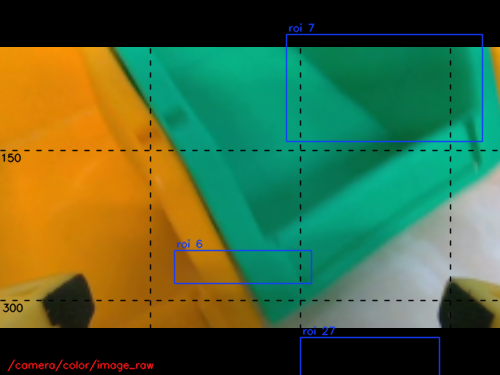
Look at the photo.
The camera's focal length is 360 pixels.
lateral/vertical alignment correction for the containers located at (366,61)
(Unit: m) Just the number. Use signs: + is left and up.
-0.053, +0.039
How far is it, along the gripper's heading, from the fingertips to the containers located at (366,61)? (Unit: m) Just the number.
0.118
